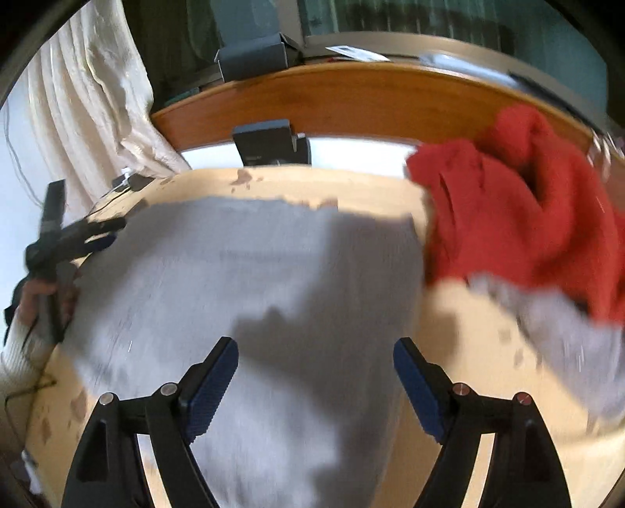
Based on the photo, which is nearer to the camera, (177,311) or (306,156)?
(177,311)

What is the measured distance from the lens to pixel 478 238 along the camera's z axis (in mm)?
143

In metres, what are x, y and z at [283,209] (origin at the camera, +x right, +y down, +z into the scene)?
(-0.037, -0.072, 0.258)

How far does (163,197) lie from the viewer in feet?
1.222

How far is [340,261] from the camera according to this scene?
0.193 meters

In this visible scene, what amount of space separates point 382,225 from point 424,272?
0.207ft

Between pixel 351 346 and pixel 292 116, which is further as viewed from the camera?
pixel 292 116

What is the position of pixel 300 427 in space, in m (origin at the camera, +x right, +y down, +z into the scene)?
(-0.009, 0.086, 0.115)

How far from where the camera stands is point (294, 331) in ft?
0.511

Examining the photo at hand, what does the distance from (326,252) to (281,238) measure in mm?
49

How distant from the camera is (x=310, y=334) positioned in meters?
0.153

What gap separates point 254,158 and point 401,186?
9.26 inches

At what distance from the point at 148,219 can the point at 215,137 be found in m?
0.199

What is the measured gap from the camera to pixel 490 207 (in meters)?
0.137

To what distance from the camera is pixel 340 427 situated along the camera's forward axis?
0.112m

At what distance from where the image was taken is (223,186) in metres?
0.347

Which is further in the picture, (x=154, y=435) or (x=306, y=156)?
(x=306, y=156)

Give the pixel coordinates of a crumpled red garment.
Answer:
(519, 203)
